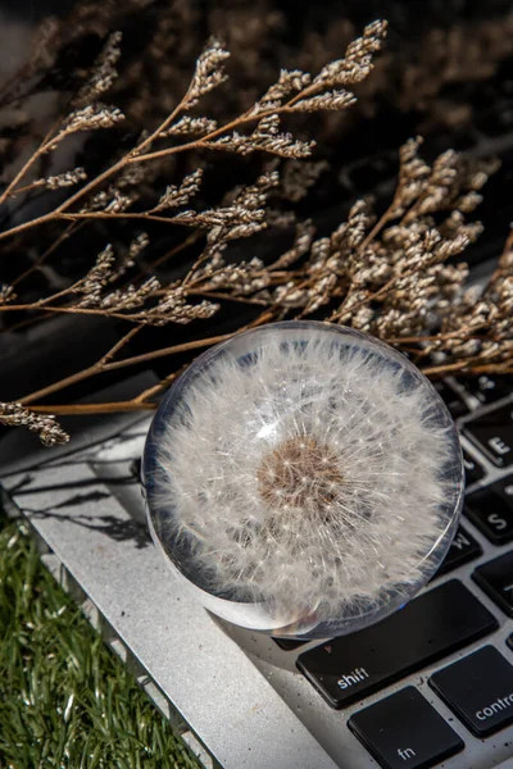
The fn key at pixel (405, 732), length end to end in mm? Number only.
24
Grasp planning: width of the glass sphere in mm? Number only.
64
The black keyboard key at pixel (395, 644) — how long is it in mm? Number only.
40
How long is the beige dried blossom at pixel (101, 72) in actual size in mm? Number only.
18
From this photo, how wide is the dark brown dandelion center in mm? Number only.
16
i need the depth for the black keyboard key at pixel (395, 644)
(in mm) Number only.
308
